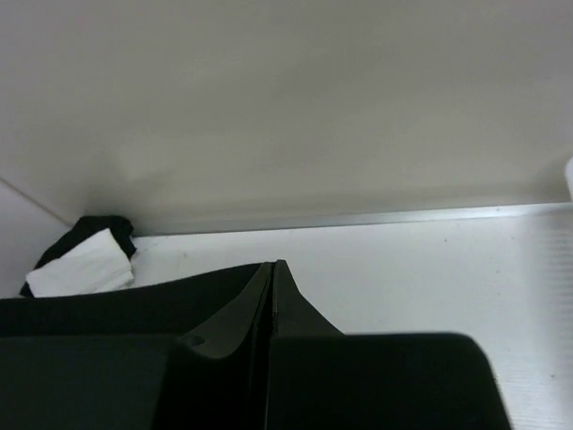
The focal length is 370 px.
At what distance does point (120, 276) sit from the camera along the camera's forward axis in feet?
2.262

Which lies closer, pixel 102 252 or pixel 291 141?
pixel 291 141

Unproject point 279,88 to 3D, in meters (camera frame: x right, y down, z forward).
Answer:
(-0.008, -0.146, 0.429)

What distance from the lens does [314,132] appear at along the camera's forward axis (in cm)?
48.4

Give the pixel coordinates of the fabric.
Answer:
(127,299)

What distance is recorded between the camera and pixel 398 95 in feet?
1.355

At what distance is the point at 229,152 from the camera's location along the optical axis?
54.5 cm

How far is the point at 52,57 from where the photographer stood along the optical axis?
0.437 m

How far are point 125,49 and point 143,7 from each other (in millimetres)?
62

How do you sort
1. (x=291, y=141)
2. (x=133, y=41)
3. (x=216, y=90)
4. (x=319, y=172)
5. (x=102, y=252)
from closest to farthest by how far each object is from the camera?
(x=133, y=41) → (x=216, y=90) → (x=291, y=141) → (x=319, y=172) → (x=102, y=252)

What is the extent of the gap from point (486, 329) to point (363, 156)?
277 millimetres

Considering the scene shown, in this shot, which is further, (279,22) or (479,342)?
(479,342)

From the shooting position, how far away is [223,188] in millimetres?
630

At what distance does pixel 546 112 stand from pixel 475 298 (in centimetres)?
24.6

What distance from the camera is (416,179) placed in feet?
1.768

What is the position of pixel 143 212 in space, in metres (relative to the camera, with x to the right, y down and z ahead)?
(-0.295, -0.005, 0.759)

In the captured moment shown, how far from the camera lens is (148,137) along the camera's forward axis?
54.3 cm

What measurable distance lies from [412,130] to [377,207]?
0.594 feet
